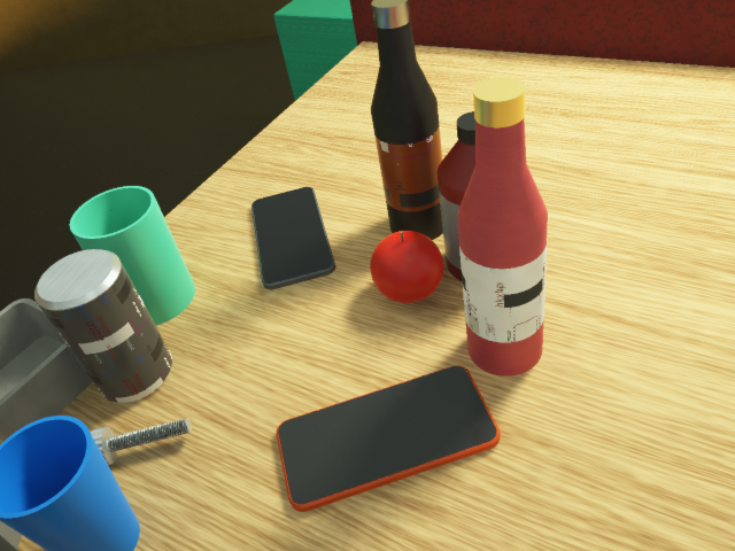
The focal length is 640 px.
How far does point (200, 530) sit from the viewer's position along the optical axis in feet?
1.47

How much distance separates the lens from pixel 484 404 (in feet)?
1.57

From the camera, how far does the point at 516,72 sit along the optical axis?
865 mm

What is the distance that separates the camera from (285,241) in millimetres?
657

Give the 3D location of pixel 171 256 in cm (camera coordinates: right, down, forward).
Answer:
(-18.1, -1.8, 58.7)

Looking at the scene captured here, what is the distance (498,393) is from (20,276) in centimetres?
217.4

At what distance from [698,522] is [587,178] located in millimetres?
372

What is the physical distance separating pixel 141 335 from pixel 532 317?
306mm

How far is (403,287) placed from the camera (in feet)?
1.78

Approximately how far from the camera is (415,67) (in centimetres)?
53.1

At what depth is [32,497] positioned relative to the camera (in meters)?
0.42

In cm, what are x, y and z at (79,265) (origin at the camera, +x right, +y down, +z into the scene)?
(-22.2, -0.8, 49.0)

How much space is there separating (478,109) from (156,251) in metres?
0.33

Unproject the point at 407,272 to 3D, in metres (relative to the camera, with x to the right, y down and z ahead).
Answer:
(0.033, -0.003, 0.536)

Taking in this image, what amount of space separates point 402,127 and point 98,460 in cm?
34.7

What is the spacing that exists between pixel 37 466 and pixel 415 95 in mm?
396

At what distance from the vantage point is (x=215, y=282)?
0.64 meters

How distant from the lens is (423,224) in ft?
2.03
